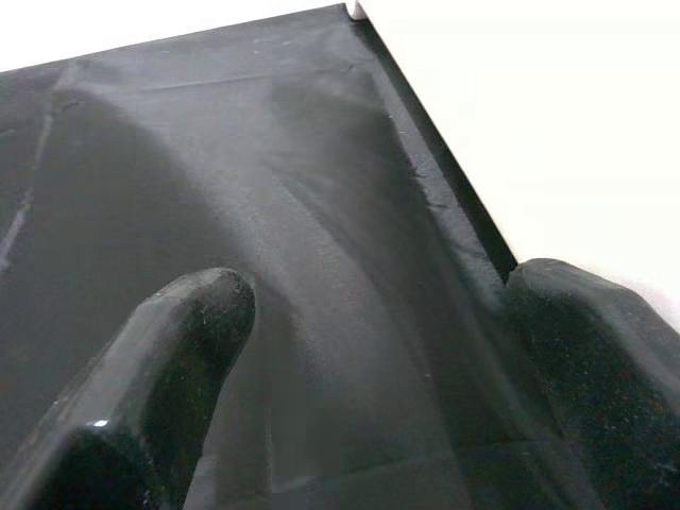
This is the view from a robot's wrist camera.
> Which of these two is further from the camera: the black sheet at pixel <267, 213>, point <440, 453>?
black sheet at pixel <267, 213>
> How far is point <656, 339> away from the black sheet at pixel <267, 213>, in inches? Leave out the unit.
7.1
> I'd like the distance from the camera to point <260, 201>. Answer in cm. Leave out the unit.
22.4
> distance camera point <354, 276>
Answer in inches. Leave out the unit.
7.1
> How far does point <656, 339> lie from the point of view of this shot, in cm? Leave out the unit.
6.3
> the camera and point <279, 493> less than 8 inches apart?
Yes
